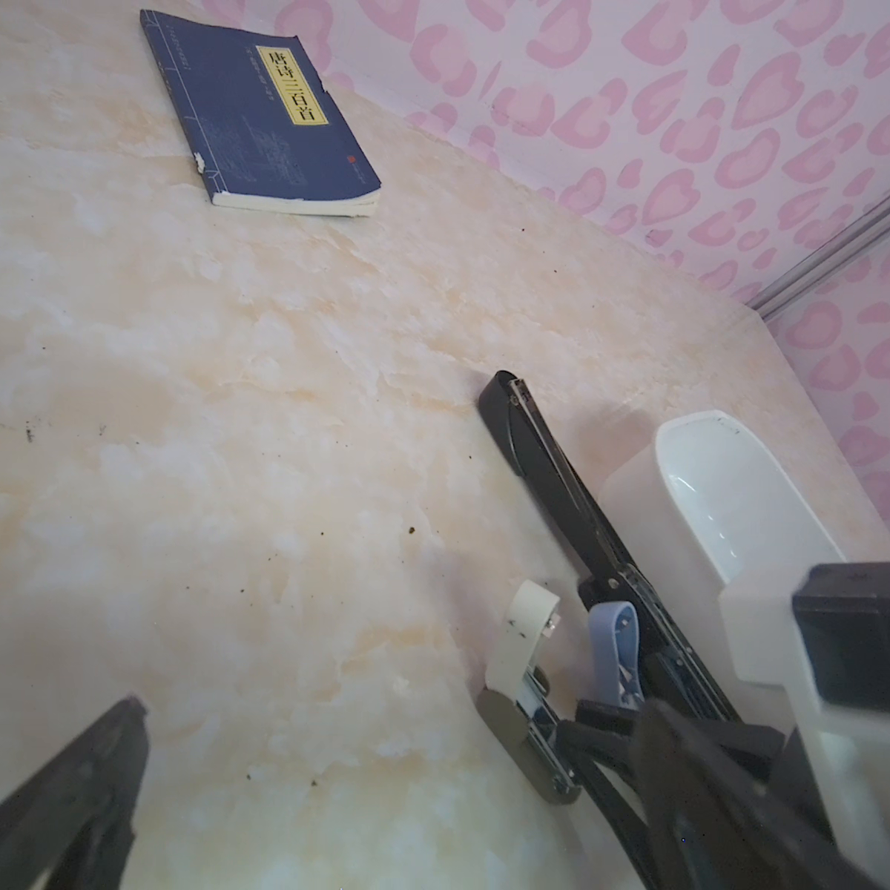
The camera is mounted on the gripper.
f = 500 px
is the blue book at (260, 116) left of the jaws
yes
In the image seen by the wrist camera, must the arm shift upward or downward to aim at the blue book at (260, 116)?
up
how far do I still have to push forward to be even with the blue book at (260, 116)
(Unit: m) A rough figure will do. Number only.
0.38
